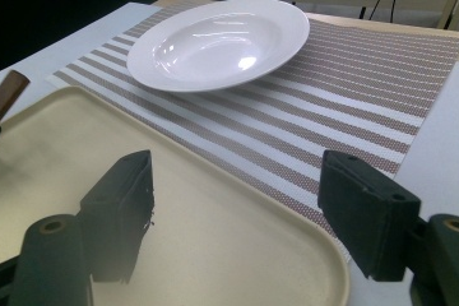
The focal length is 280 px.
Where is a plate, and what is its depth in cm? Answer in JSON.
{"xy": [217, 41], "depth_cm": 36.9}
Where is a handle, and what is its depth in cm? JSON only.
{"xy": [3, 98], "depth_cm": 22.8}
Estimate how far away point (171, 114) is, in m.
0.294
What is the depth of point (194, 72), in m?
0.330
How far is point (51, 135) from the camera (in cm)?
30.6
